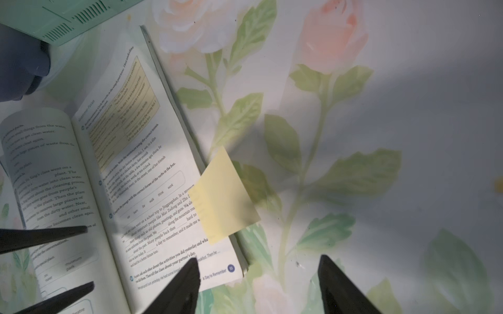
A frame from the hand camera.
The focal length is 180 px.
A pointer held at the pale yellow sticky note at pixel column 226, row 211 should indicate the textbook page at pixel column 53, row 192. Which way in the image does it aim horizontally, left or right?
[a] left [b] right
a
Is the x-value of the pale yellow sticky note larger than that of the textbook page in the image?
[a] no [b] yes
b
